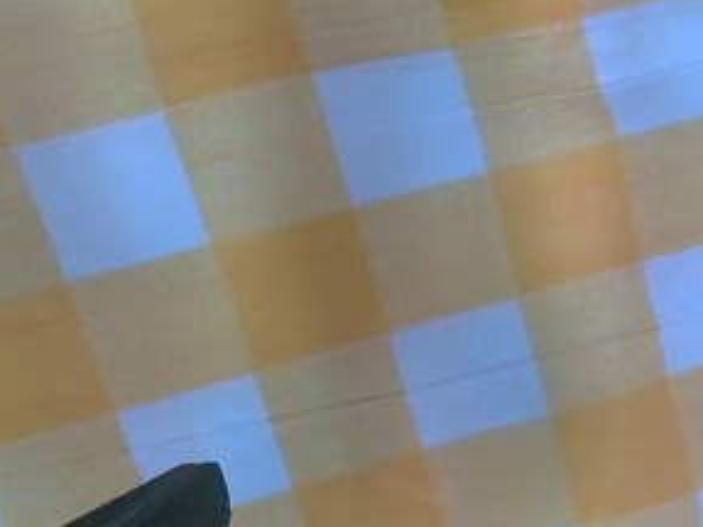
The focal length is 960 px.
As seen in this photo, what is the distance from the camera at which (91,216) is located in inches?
7.27

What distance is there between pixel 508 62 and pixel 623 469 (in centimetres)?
8.6

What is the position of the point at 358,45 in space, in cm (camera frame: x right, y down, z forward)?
(0.2, -3.9, 18.3)

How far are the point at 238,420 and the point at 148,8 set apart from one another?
76 millimetres

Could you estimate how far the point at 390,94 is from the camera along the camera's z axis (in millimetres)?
184

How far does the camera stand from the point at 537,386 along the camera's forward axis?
0.625ft

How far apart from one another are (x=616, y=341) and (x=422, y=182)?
0.166ft

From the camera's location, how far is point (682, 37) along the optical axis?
18.6cm

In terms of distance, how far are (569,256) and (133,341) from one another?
0.278 ft

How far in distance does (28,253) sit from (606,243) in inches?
4.25

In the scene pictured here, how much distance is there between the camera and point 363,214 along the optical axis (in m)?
0.186

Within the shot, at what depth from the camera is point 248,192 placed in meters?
0.185

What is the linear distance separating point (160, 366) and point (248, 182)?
0.038m

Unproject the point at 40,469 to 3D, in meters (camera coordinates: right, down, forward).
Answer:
(-0.058, 0.039, 0.189)

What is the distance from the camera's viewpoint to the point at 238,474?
19.0cm

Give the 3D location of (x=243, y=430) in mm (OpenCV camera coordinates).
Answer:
(-21, 32, 189)

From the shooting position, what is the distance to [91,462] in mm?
189

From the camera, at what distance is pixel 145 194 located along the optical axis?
185 mm
